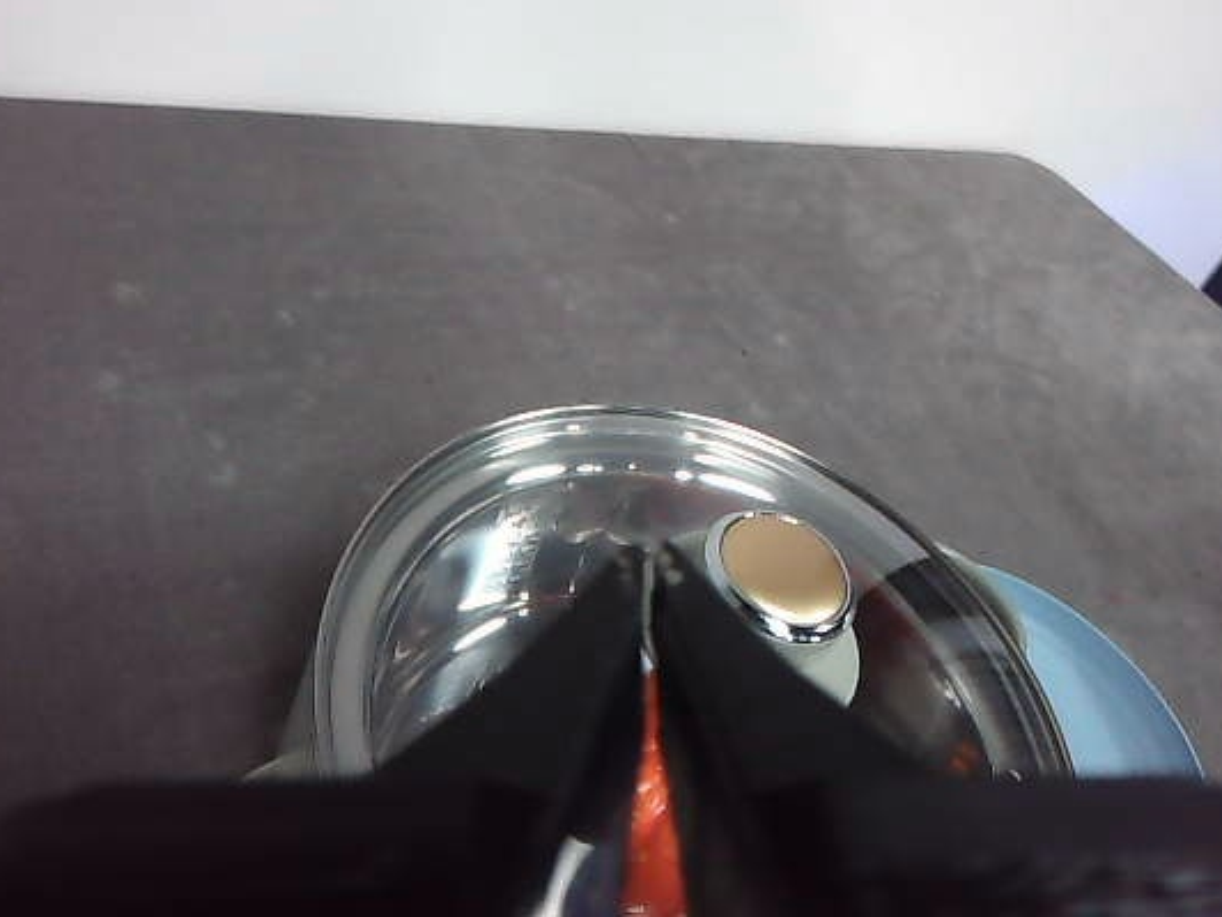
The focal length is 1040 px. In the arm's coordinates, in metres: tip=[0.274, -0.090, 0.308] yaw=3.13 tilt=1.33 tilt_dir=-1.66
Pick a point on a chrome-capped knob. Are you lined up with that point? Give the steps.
Chrome-capped knob: pixel (786, 575)
Spot straight below the gripper: below the image
Offset right in the image ≈ 0.069 m
Offset up in the image ≈ 0.107 m
Image right, in the arm's axes = (cos(yaw), sin(yaw)) = (cos(3.13), sin(3.13)) = (-1.000, 0.012)
Image up, in the arm's axes = (-sin(yaw), cos(yaw)) = (-0.012, -1.000)
Move = offset right · image right + offset up · image up = 0.069 · (-1.000, 0.012) + 0.107 · (-0.012, -1.000) = (-0.070, -0.106) m
New position = tip + move = (0.274, -0.090) + (-0.070, -0.106) = (0.204, -0.196) m
Length of the move = √((-0.070)² + (-0.106)²) = 0.127 m
Lined up (within 0.02 m)? 0.127 ≥ 0.02, so no
